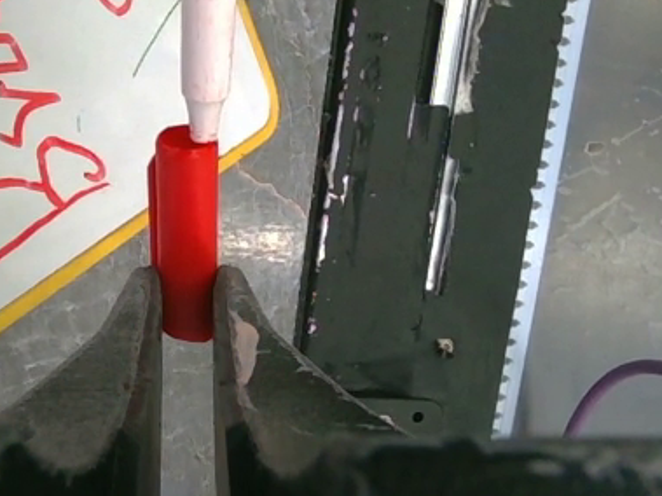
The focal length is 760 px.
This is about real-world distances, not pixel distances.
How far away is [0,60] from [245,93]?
0.124m

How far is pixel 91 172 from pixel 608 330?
325 millimetres

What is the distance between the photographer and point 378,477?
35mm

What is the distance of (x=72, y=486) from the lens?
43 millimetres

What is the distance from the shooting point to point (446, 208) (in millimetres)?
409

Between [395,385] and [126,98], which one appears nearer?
[126,98]

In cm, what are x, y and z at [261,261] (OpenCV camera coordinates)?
(-3.7, 0.7, 38.7)

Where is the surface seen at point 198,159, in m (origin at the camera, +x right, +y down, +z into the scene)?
(-0.022, -0.015, 0.125)

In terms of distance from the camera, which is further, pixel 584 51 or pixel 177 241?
pixel 584 51

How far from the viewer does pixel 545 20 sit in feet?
1.323

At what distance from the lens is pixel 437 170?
405mm

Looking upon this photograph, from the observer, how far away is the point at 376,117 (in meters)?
0.389

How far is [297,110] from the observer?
14.75 inches

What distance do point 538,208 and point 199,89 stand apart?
1.103 ft

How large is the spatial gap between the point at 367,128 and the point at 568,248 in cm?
13.5

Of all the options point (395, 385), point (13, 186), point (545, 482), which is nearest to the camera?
point (545, 482)

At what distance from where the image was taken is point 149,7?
28.0cm

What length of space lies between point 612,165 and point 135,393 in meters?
0.394

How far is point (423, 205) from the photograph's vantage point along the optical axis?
0.407 meters

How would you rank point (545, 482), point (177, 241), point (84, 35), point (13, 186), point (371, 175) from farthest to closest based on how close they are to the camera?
point (371, 175)
point (84, 35)
point (13, 186)
point (177, 241)
point (545, 482)

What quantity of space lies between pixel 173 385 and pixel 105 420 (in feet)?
0.043

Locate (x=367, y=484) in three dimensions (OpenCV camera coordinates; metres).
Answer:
(0.001, 0.010, 0.035)

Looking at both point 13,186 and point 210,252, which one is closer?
point 210,252
